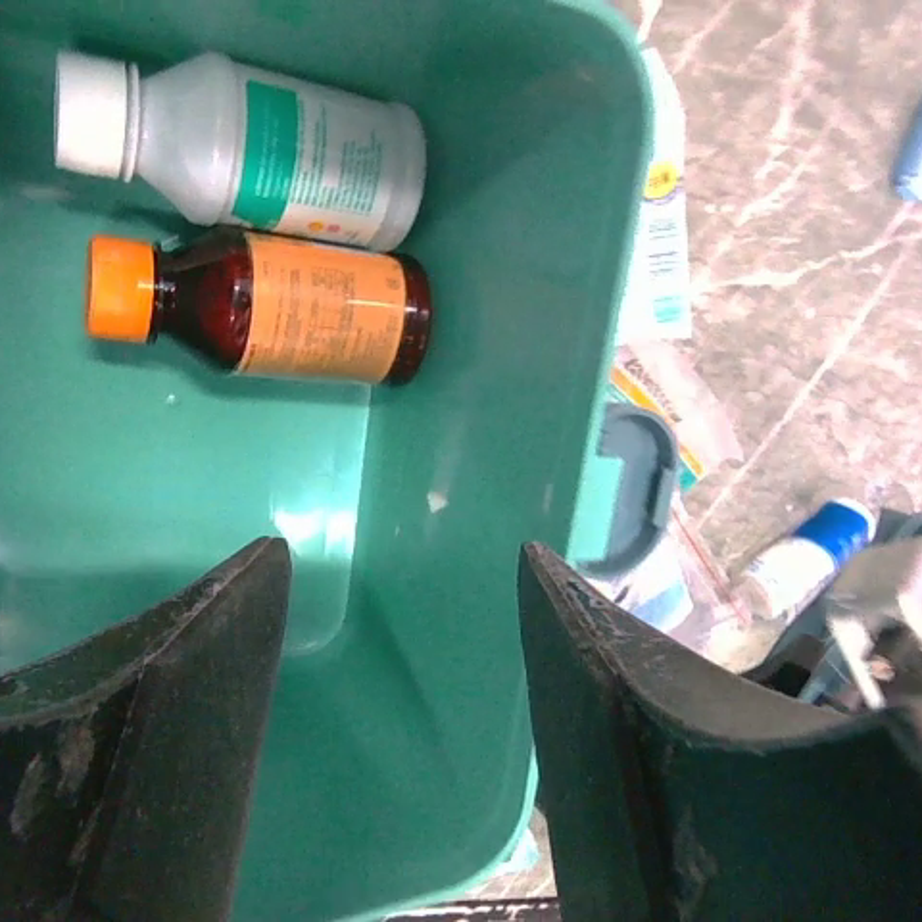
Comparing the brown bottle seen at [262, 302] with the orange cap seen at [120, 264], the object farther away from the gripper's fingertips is the orange cap.
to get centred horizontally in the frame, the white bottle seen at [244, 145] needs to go right.
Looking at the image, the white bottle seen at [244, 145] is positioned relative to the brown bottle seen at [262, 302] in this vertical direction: up.
